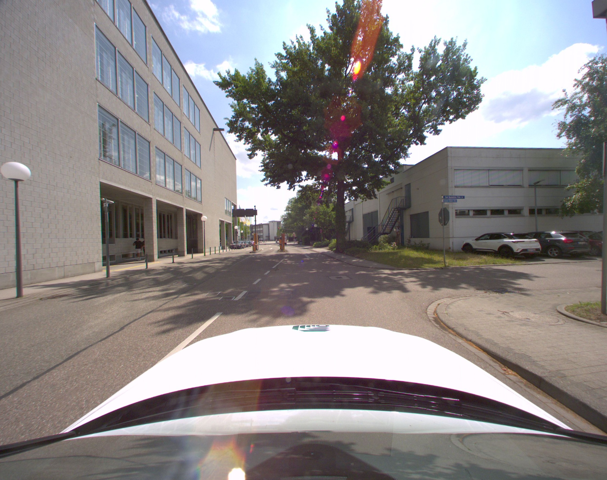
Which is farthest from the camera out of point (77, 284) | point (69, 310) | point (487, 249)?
point (487, 249)

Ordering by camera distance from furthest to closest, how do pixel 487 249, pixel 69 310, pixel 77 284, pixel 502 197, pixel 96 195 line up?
pixel 502 197 → pixel 487 249 → pixel 96 195 → pixel 77 284 → pixel 69 310

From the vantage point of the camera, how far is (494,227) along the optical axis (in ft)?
56.8

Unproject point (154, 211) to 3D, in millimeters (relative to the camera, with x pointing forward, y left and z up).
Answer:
(17322, 11652, 2024)

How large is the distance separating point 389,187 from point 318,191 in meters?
8.53

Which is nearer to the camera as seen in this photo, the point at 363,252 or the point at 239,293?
the point at 239,293

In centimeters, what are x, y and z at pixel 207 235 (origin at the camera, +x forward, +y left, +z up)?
(2924, 1295, 37)

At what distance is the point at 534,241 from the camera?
12.5 metres

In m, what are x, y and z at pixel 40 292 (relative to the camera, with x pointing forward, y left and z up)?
(7.31, 8.60, -1.71)

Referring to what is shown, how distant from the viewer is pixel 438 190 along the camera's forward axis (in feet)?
59.3

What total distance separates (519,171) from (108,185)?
92.5 ft

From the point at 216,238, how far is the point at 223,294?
29.2 m

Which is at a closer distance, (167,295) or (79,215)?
(167,295)

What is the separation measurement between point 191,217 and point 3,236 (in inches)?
940

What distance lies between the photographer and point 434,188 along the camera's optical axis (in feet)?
61.1

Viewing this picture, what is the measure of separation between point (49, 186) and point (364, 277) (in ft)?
43.8

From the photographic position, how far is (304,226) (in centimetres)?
5829

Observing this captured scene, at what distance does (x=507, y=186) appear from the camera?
57.1 feet

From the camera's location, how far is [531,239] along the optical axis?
12.4m

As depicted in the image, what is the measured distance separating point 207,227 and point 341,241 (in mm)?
18375

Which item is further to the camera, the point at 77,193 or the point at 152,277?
the point at 77,193

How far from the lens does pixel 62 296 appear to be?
701 centimetres

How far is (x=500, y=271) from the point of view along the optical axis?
28.8 feet
